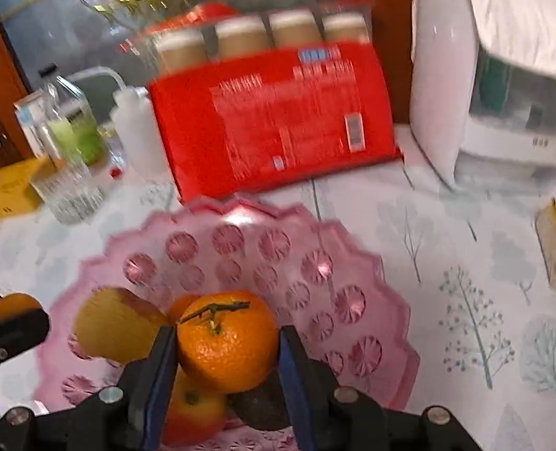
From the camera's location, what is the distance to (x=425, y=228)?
1.121 ft

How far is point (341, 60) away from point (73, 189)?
37.4 centimetres

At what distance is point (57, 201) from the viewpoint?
1.166 feet

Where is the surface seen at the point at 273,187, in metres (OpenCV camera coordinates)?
(-0.006, -0.048, 0.398)

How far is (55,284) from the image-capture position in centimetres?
31.3

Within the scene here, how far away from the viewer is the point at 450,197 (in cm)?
37.3

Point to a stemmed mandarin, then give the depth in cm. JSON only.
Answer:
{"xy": [225, 340], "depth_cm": 10.0}

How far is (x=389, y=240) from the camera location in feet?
1.093

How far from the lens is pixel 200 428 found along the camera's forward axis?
0.171 metres

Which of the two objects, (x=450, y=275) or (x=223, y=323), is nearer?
(x=223, y=323)

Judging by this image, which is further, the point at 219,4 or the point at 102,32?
the point at 102,32

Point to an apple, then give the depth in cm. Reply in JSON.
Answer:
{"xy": [195, 408], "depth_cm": 17.5}

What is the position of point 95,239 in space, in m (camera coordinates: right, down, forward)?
(-0.233, 0.015, 0.362)

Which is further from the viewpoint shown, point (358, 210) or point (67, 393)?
point (358, 210)

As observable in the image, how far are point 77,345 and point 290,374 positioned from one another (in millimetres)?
207

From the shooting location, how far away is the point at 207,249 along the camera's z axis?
290 mm

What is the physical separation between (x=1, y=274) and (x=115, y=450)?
44.6 cm

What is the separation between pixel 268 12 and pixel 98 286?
34.8 cm

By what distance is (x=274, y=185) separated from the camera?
0.379 meters
